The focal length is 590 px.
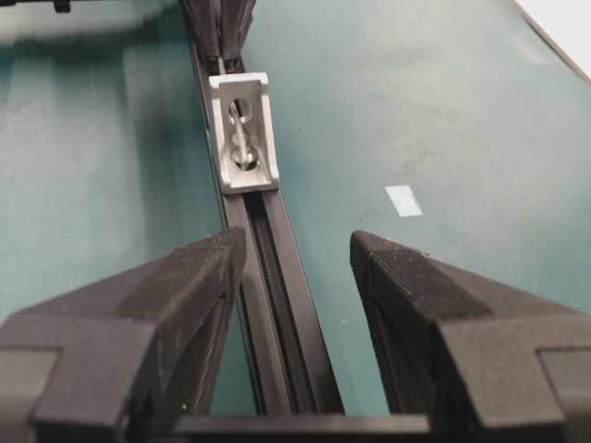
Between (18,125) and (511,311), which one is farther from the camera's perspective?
(18,125)

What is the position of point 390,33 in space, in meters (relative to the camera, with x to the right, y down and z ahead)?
(0.061, -0.108, 0.344)

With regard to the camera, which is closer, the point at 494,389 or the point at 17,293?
the point at 494,389

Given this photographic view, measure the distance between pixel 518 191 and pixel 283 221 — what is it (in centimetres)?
12.7

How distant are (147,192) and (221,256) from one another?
0.110 meters

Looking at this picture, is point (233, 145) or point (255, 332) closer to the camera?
point (255, 332)

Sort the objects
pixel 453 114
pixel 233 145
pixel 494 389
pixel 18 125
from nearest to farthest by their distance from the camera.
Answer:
pixel 494 389 < pixel 233 145 < pixel 18 125 < pixel 453 114

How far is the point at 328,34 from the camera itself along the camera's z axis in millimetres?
339

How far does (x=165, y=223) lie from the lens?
228mm

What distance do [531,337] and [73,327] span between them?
0.070 meters

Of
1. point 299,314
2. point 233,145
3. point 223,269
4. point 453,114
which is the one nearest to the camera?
point 223,269

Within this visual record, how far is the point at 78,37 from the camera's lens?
12.44 inches

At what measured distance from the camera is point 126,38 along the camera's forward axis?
31.9cm

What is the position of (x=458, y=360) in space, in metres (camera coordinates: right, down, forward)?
(0.024, 0.020, 0.083)

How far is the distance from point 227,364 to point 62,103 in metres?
0.159

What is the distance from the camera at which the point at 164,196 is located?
0.783 ft

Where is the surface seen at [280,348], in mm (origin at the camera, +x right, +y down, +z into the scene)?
(-1, 35, 155)

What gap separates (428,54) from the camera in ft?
1.086

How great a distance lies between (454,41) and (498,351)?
0.976 ft

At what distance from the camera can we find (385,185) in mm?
254

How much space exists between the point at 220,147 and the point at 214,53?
62mm

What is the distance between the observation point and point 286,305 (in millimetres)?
164

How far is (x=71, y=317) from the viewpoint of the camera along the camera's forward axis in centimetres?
9.7
